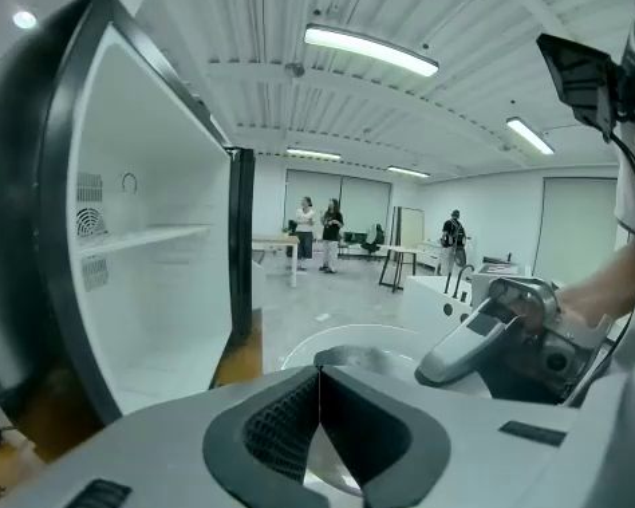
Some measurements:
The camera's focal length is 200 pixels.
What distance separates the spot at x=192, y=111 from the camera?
Estimated at 34.8 cm.
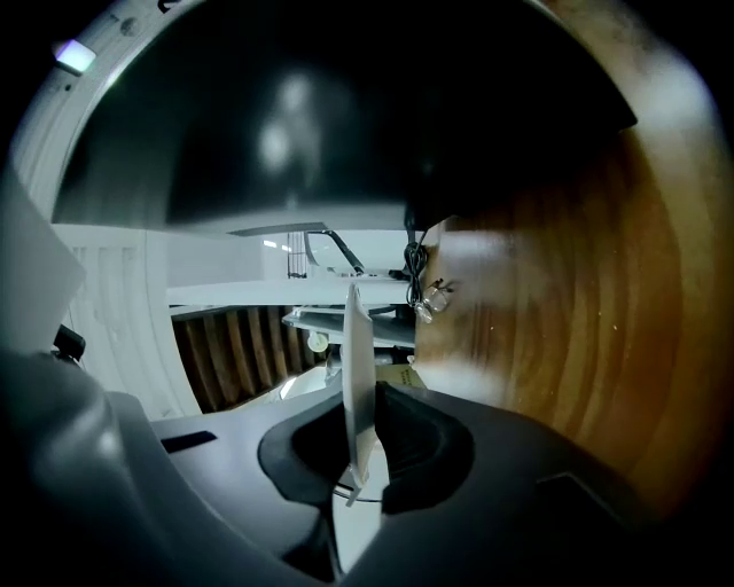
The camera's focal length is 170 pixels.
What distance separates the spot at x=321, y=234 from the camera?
Estimated at 165.5 cm.
